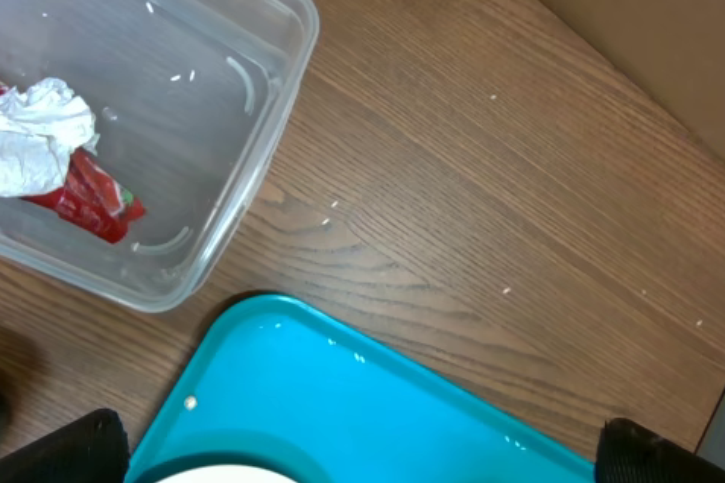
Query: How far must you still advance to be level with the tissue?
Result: 194 mm
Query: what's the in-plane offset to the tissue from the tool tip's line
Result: left: 195 mm and up: 15 mm
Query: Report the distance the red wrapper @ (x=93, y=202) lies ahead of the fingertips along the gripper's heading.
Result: 211 mm
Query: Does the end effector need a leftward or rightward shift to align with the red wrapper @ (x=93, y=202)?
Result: left
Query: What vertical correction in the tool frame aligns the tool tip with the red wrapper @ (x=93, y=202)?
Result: down: 26 mm
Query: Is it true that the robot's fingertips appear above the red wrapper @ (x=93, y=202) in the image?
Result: no
